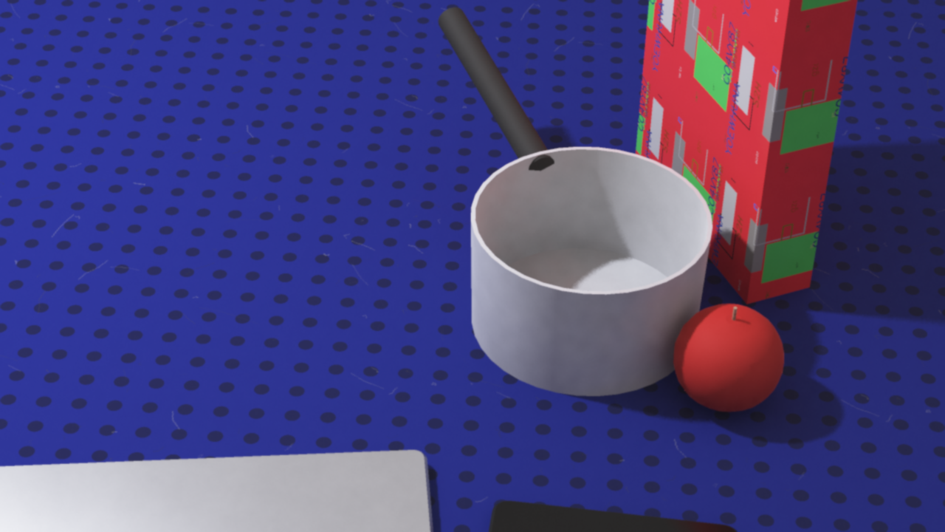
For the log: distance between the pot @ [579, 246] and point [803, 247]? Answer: Close to 0.17 m.
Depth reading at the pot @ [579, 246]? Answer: I'd estimate 1.49 m.
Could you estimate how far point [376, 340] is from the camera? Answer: Roughly 1.41 m.
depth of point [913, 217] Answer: It's about 1.54 m away.
